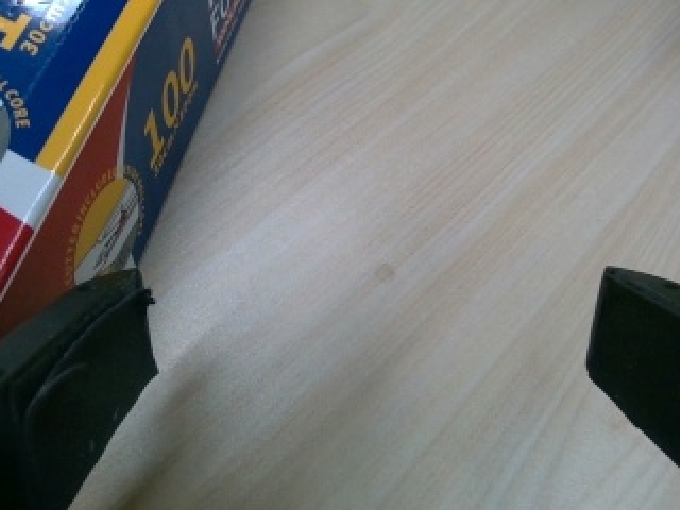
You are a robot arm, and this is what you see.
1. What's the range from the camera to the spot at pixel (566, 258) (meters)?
0.159
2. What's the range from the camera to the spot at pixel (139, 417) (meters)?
0.120
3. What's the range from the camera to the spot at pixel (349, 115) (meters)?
0.165
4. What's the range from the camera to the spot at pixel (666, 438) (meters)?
0.079
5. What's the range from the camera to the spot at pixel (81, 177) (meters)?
0.091
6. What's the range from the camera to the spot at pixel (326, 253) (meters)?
0.145
